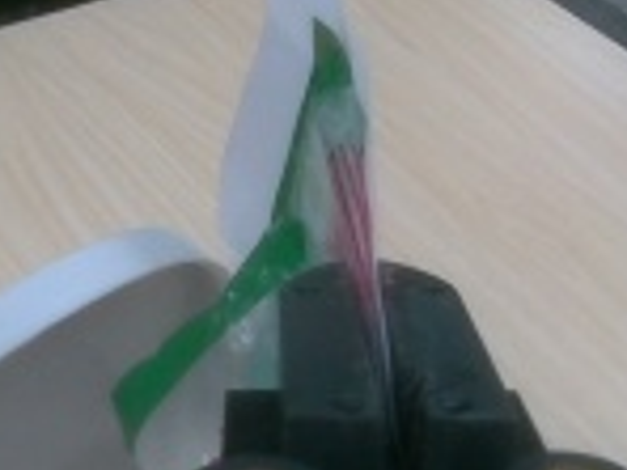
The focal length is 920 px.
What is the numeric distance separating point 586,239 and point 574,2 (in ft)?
5.159

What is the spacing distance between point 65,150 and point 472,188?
19.3 cm

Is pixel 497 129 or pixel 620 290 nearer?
pixel 620 290

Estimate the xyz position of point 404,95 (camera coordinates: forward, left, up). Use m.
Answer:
(0.490, -0.047, 0.073)

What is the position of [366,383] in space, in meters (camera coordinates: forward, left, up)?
(0.085, -0.005, -0.014)

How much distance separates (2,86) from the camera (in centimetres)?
46.0

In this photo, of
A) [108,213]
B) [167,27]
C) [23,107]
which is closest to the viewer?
[108,213]

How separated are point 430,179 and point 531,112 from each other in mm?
84

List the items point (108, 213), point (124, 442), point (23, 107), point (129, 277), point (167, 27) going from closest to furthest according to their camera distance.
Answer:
1. point (129, 277)
2. point (124, 442)
3. point (108, 213)
4. point (23, 107)
5. point (167, 27)

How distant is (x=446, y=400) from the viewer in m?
0.081

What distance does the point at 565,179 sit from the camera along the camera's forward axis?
455 millimetres

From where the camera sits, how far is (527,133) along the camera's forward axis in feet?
1.567

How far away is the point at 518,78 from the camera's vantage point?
20.21 inches

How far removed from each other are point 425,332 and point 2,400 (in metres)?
0.075

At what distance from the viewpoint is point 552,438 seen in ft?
1.141

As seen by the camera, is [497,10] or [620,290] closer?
[620,290]

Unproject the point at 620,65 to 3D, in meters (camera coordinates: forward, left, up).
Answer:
(0.533, -0.173, 0.095)

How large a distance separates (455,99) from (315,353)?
418 millimetres

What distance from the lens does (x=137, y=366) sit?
0.532 ft

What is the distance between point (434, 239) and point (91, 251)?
0.285 metres

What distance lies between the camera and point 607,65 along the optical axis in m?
0.531

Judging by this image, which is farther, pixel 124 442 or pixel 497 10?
pixel 497 10

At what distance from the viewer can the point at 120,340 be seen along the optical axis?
0.504 feet
